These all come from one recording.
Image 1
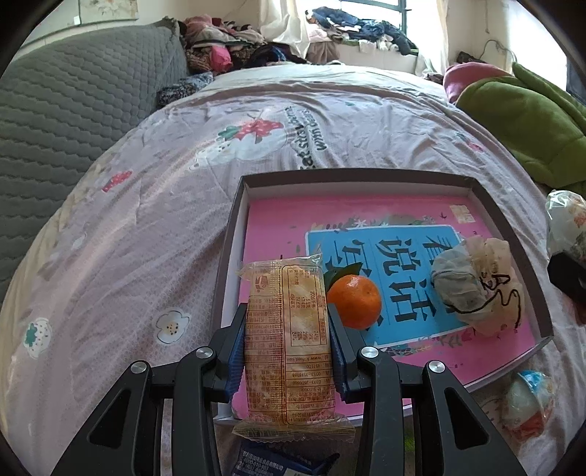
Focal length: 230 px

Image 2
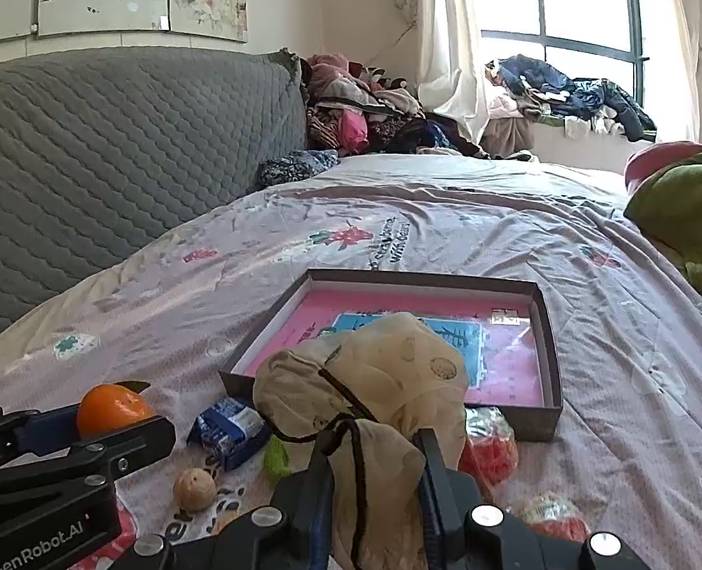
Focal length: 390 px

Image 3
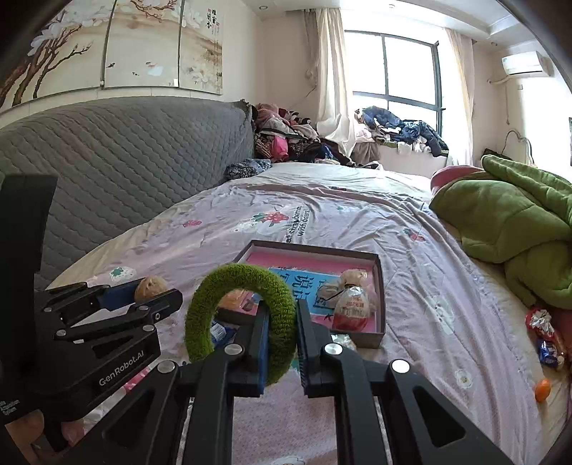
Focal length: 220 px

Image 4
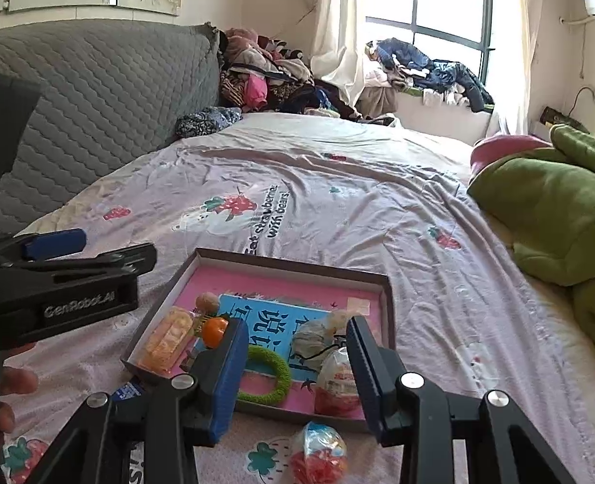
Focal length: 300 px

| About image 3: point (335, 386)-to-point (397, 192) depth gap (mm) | 870 |
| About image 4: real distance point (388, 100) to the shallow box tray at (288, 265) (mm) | 2480 |
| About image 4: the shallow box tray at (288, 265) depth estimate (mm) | 441 |
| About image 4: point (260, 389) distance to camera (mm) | 293 |
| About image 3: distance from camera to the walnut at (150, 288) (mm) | 150 |
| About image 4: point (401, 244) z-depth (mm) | 529 |
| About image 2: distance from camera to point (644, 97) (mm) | 2405 |
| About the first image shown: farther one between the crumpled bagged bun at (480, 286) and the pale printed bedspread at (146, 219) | pale printed bedspread |
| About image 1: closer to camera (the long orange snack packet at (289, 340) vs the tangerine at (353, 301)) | long orange snack packet |
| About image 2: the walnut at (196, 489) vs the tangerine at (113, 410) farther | walnut |
